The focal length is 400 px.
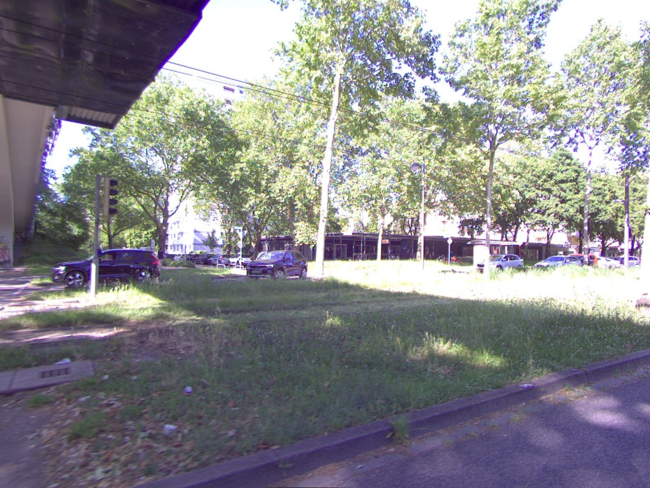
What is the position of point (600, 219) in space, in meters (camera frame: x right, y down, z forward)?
(37.55, -3.17, 56.20)

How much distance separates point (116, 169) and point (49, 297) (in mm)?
31908

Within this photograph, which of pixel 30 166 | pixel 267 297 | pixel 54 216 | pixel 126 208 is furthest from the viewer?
pixel 126 208

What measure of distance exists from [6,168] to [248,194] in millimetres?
25934

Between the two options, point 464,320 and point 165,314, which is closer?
point 464,320

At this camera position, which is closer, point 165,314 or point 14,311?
point 165,314

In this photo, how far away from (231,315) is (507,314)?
5367 mm

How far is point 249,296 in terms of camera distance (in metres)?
11.1

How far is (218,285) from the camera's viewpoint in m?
13.1

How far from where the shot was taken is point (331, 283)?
14903 millimetres

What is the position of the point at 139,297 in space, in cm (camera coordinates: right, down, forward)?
(-512, 143, 1084)

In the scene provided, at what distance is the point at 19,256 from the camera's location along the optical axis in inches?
1327

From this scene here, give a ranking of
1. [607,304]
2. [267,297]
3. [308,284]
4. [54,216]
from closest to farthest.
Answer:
[607,304] < [267,297] < [308,284] < [54,216]

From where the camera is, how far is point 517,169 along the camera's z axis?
185 ft

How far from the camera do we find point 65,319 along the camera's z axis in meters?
7.45

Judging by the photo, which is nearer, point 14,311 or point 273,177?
point 14,311

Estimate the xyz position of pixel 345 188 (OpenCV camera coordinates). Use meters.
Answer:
(1.98, -5.25, 39.46)

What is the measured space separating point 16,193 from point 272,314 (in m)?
26.1

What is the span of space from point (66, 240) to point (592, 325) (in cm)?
4333

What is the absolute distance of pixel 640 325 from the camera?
7.27 meters

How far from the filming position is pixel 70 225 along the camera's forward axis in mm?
38777

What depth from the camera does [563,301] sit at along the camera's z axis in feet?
27.3

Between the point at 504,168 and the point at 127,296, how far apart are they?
4809cm
